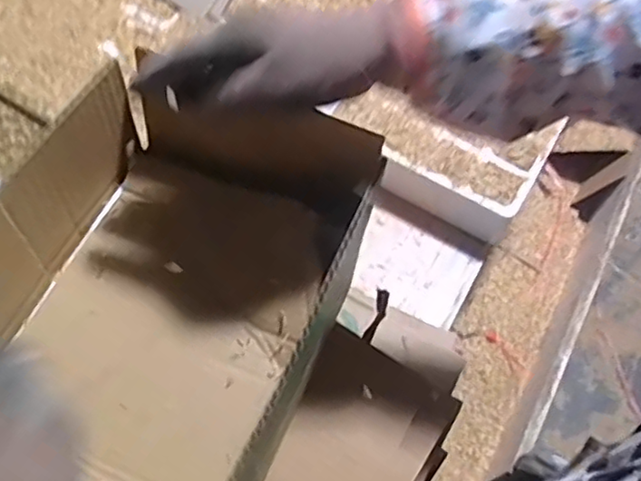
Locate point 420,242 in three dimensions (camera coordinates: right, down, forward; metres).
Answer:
(0.122, 0.003, 0.788)

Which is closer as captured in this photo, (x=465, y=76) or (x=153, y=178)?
(x=465, y=76)

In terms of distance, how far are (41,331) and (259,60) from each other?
0.231 m

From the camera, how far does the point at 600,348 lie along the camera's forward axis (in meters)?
1.579

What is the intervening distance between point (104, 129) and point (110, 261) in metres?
0.093

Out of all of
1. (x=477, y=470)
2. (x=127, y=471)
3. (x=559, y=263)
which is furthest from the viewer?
(x=559, y=263)

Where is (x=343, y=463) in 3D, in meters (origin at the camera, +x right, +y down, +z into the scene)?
(0.017, 0.170, 0.486)

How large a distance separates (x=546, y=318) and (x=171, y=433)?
624 mm

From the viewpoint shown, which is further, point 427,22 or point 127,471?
point 127,471

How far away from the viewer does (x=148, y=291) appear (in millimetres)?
442

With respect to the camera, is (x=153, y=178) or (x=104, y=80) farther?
(x=153, y=178)

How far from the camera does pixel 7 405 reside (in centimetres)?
26.1

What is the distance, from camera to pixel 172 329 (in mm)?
430

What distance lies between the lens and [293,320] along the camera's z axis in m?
0.423

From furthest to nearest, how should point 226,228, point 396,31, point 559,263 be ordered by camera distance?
point 559,263
point 226,228
point 396,31

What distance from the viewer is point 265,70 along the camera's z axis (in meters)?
0.339

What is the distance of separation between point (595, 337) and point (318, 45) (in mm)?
1462

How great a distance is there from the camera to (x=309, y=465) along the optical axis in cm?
47.8

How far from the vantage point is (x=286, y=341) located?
0.421 meters

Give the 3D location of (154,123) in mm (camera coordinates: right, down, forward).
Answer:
(-127, -89, 487)

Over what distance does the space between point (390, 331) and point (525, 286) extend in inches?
14.56

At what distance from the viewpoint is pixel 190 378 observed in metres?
0.415

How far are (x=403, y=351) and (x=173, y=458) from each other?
0.855 ft
